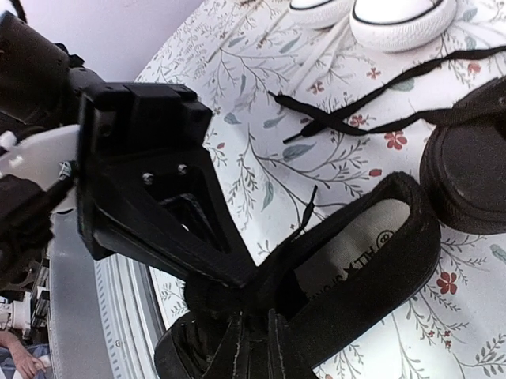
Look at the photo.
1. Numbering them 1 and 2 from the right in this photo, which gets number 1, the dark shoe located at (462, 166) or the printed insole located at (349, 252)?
the dark shoe
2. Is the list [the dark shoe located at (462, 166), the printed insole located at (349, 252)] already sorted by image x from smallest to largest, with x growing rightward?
no
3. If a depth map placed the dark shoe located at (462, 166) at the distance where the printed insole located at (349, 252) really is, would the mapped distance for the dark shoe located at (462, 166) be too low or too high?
too high
